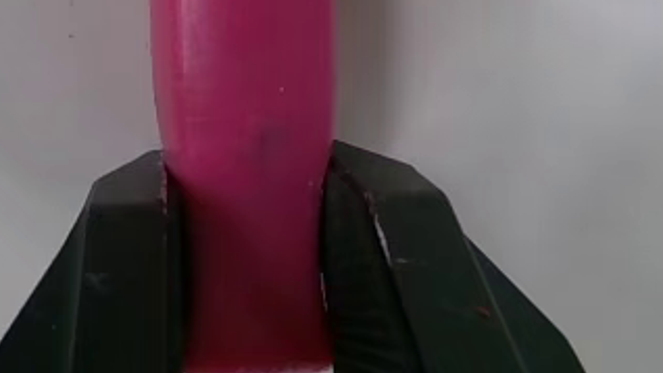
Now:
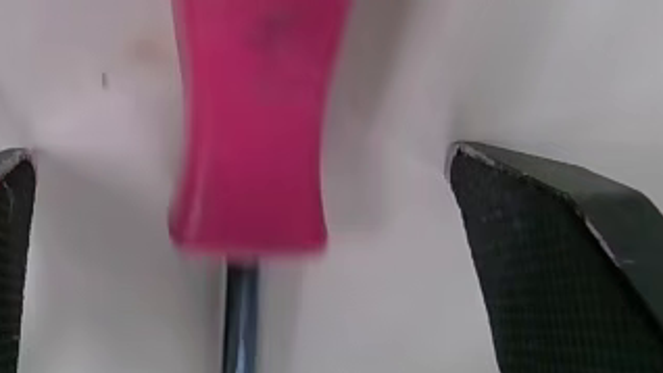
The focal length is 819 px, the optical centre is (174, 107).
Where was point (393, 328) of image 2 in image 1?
[436, 120]
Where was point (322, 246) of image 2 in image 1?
moved
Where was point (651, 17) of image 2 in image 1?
out of view
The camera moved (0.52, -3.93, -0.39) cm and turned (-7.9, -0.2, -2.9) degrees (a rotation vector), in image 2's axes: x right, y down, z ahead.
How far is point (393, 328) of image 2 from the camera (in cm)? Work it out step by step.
Match in image 1: (436, 120)
Lens distortion: small
With the camera's turn undone = (436, 120) rotated by (7.9, 0.2, 2.9) degrees = (443, 20)
Shift in y = 20 - 328 = -308 px
Pixels from centre = 20 - 107 = -87 px
Depth = (focal length * move down - pixels from centre * move ahead) / shift = (819 * (-3.93) - (-87) * (-0.39)) / (-308) = (-3218.67 - 33.93) / (-308) = -3252.6 / (-308) = 10.6 cm
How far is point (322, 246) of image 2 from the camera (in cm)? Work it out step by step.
Match in image 1: it moved, so can't triangulate
Estimated depth: about 9.7 cm
